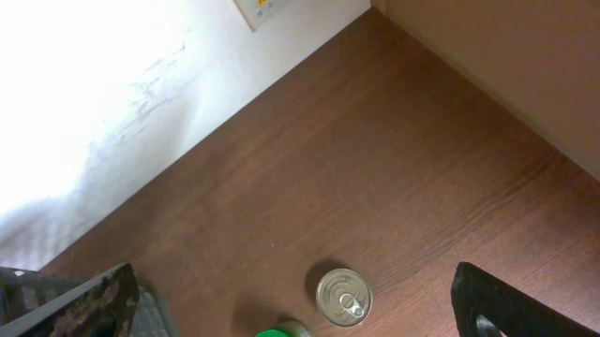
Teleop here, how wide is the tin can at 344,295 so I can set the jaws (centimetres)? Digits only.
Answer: 7.5
